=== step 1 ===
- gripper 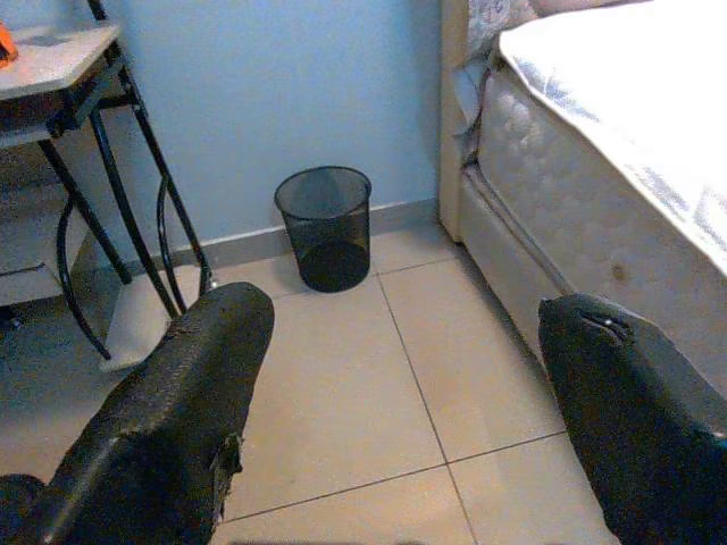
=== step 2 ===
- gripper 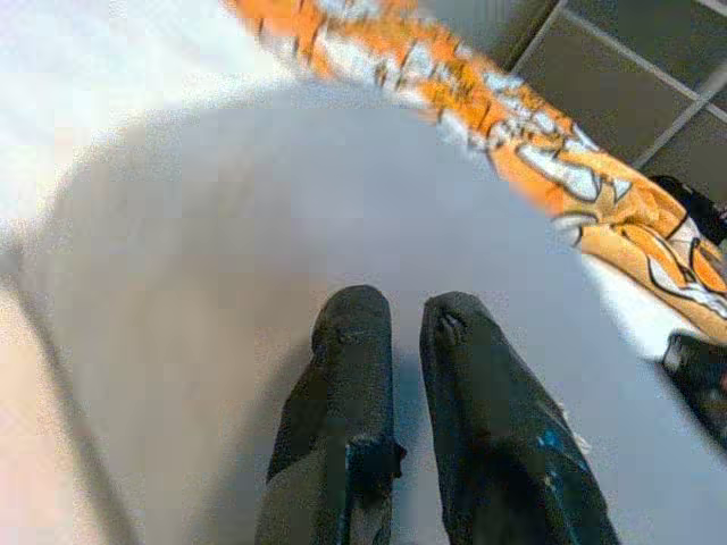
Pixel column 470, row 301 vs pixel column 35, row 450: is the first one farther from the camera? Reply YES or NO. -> NO.
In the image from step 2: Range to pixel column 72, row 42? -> 42.9cm.
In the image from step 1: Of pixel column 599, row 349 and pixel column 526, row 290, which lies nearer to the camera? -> Pixel column 599, row 349.
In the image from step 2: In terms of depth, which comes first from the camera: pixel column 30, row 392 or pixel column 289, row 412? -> Pixel column 289, row 412.
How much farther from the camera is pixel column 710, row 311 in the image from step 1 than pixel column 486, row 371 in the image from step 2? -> 44.4cm.
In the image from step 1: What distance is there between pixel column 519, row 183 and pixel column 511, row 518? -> 60.2cm.
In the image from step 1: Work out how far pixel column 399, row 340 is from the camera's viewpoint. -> 110.2cm.
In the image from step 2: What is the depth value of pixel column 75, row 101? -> 37.3cm.
